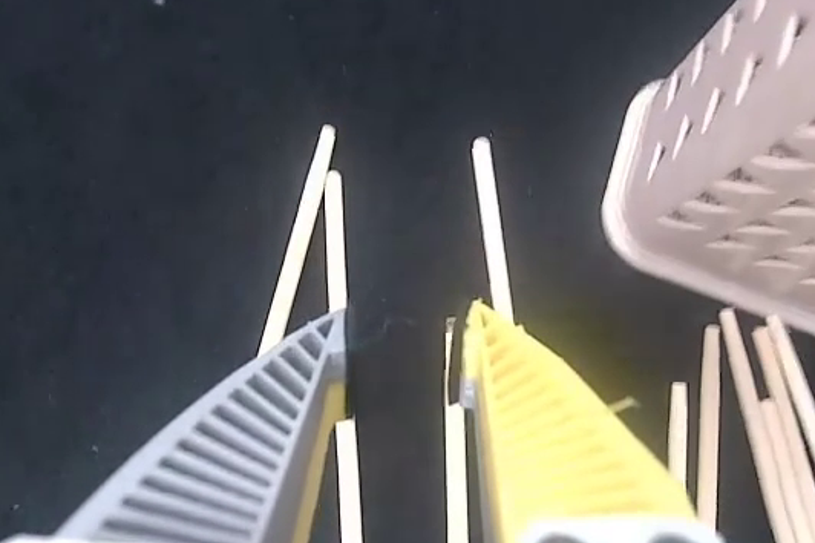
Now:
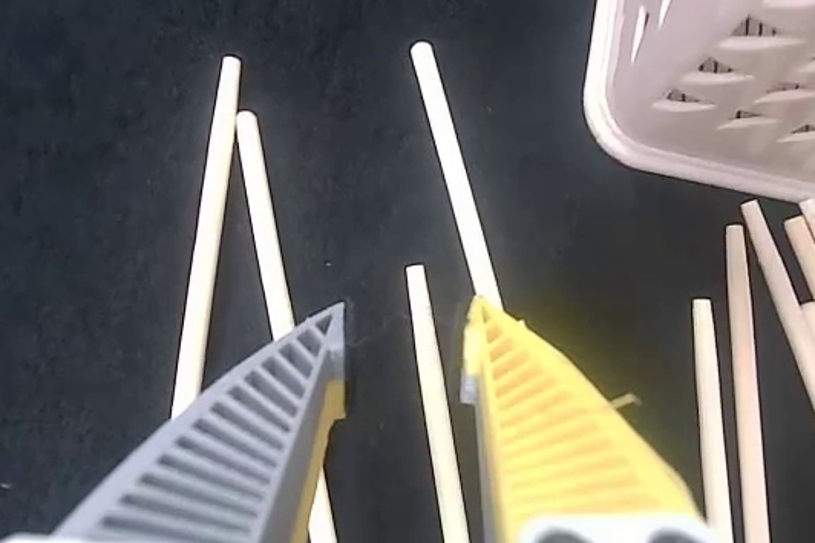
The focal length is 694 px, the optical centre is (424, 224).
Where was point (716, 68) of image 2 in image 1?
[711, 200]
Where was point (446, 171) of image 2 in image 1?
[485, 245]
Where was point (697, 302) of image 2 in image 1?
[675, 386]
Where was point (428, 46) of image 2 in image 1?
[486, 141]
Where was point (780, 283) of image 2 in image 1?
[744, 380]
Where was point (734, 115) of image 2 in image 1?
[721, 238]
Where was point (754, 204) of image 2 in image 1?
[730, 312]
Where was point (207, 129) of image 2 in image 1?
[302, 182]
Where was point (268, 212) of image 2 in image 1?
[341, 257]
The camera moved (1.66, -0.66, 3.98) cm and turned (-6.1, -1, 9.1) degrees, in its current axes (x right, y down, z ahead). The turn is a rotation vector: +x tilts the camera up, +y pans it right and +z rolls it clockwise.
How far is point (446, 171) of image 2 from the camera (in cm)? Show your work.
Same point in image 1: (485, 245)
Lens distortion: small
Without the rotation = (485, 245) rotated by (6.1, 1, -9.1) degrees = (494, 160)
Parallax in x = 494 - 446 = 48 px
Pixels from centre = 494 - 424 = 70 px
Depth = (focal length * move right - pixels from centre * move ahead) / parallax = (694 * 1.66 - 70 * 3.98) / 48 = (1152.04 - 278.6) / 48 = 873.44 / 48 = 18.2 cm
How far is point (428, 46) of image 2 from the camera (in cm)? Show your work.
Same point in image 1: (486, 141)
Lens distortion: small
Without the rotation = (486, 141) rotated by (6.1, 1, -9.1) degrees = (479, 55)
Parallax in x = 479 - 428 = 51 px
Pixels from centre = 479 - 424 = 55 px
Depth = (focal length * move right - pixels from centre * move ahead) / parallax = (694 * 1.66 - 55 * 3.98) / 51 = (1152.04 - 218.9) / 51 = 933.14 / 51 = 18.3 cm
